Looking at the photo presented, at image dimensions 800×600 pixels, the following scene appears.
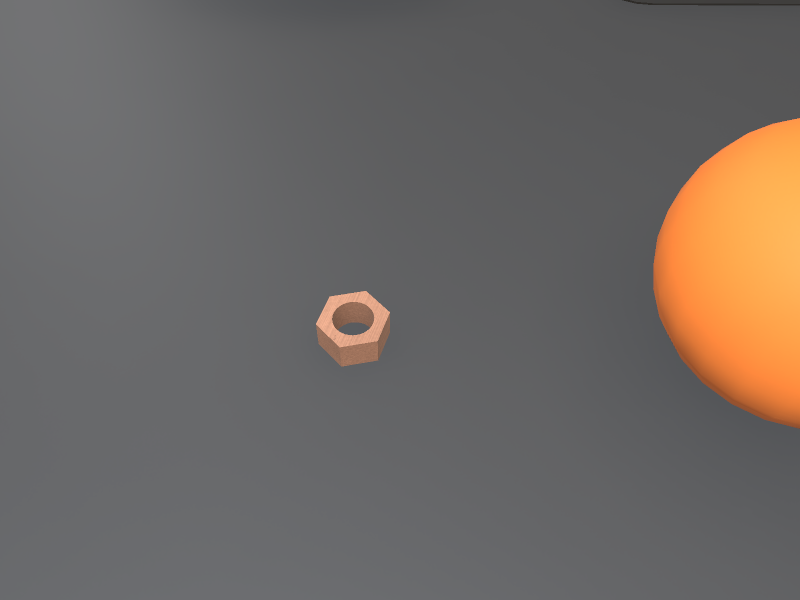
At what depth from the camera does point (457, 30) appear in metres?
0.336

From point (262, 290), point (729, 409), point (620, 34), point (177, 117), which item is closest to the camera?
point (729, 409)

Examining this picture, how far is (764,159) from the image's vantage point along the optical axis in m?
0.176

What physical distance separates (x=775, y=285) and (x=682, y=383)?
60 mm

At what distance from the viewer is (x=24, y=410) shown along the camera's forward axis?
0.695ft

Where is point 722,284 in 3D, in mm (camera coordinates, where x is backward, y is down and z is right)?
(-174, -4, 75)

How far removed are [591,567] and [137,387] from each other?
0.135m

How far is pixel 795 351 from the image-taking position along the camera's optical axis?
16.7cm

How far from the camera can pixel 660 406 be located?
0.214 m

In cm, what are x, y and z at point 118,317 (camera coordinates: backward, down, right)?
(-23.3, 0.5, -8.8)

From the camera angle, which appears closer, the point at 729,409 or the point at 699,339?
the point at 699,339

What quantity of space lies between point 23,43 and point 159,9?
61 mm

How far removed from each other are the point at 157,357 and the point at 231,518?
2.29 inches

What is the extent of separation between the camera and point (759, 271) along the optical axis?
16.7 centimetres

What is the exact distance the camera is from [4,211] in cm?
26.2

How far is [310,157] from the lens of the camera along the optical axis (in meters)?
0.281

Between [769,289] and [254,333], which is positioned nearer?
[769,289]

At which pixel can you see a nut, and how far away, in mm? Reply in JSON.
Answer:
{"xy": [352, 313], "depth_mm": 229}
